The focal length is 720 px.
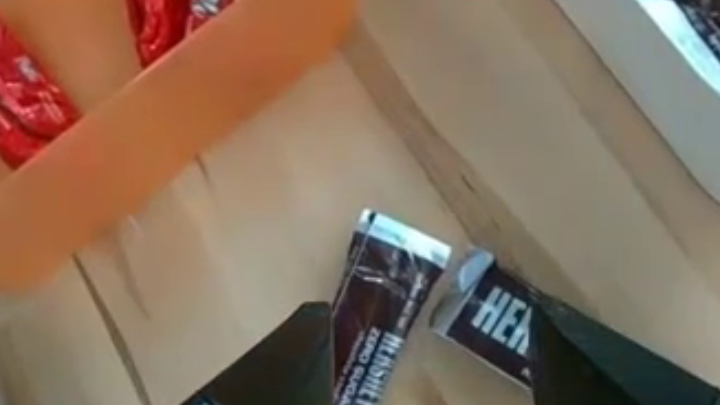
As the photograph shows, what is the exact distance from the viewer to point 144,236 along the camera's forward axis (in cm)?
25.2

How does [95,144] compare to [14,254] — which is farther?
[14,254]

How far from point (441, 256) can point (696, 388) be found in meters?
0.152

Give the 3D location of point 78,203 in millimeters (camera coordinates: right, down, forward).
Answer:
(-87, 0, 224)

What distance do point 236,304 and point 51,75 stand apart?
0.114 metres

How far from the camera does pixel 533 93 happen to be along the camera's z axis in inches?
9.47

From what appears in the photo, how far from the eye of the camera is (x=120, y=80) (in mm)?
266

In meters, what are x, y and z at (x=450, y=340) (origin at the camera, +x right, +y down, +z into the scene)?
(0.029, 0.044, 0.226)

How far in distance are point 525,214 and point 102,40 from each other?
6.62 inches

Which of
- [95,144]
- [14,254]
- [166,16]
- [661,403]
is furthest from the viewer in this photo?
[166,16]

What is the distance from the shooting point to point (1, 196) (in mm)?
192

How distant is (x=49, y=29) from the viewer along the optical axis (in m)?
0.277

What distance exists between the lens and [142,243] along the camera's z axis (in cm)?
25.2

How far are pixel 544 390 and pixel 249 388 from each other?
46 mm

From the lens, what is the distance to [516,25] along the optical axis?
247 millimetres

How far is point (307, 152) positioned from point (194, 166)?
1.60 inches

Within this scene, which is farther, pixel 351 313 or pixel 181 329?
pixel 181 329

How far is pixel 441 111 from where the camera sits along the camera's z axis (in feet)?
0.802

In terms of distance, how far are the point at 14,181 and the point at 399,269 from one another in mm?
112

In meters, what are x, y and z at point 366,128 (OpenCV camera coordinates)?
(0.002, -0.025, 0.248)

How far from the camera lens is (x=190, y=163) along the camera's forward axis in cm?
25.6

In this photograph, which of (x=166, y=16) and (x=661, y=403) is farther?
(x=166, y=16)

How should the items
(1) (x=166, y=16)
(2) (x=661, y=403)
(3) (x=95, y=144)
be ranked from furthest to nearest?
(1) (x=166, y=16) → (3) (x=95, y=144) → (2) (x=661, y=403)
